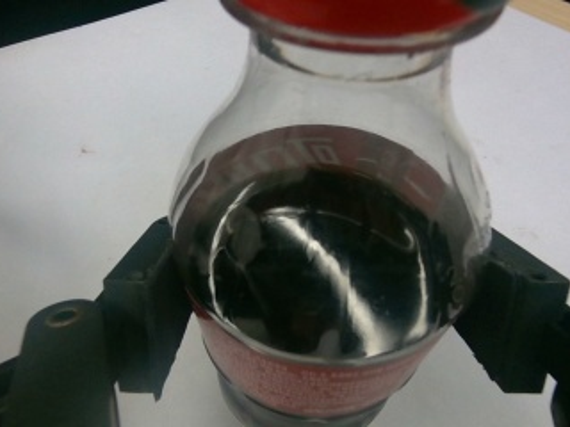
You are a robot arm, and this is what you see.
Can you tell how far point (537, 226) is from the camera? Looking through the camera, point (537, 226) is about 215 mm away.
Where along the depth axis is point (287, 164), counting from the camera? Point (287, 164) sits 64 mm from the camera.
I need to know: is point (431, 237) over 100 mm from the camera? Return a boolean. false
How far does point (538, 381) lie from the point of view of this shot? The picture puts point (538, 381) at a depth of 76 mm.
